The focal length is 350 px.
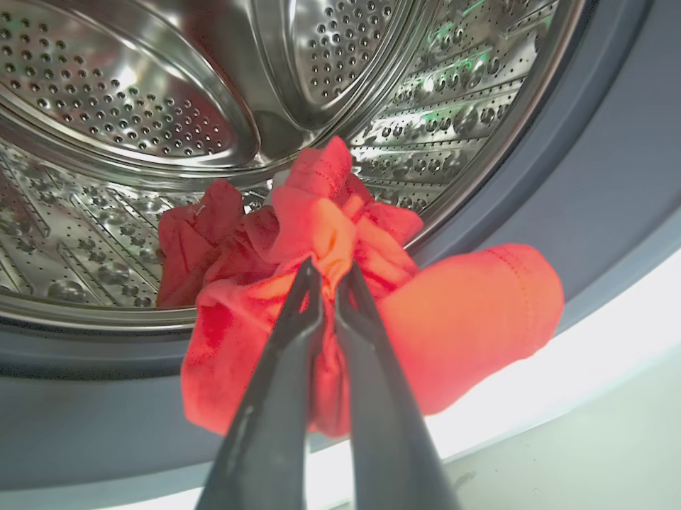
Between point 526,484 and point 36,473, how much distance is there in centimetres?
50.4

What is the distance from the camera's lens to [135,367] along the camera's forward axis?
0.565 feet

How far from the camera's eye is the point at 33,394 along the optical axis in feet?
0.456

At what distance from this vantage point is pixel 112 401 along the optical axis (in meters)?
0.158

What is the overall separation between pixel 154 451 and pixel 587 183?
0.772ft

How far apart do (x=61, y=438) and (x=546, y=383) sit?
270 mm

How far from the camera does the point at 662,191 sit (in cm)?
13.0

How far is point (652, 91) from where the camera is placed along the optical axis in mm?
130

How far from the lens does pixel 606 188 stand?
15.1 centimetres

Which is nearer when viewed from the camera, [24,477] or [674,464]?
[24,477]

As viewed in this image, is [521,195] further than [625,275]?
Yes

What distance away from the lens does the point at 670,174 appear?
12.7cm

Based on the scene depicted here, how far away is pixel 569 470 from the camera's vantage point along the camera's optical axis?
0.438m

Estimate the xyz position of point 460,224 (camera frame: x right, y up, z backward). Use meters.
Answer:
(0.076, 0.020, -0.225)

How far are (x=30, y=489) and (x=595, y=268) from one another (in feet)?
0.817

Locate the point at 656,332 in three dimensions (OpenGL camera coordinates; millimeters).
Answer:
(182, -45, -199)

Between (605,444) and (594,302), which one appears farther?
(605,444)
